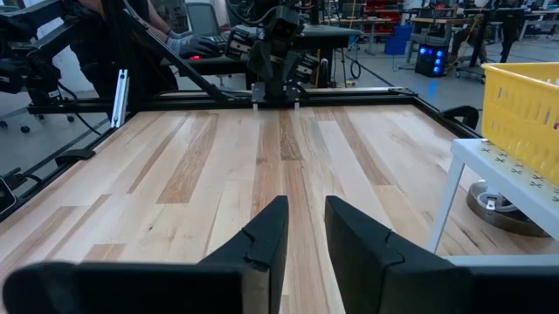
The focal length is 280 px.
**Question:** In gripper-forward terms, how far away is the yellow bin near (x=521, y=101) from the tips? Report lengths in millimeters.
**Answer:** About 95mm

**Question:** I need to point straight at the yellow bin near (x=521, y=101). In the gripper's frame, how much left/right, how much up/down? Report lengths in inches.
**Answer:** Right: 6.0in / up: 1.0in

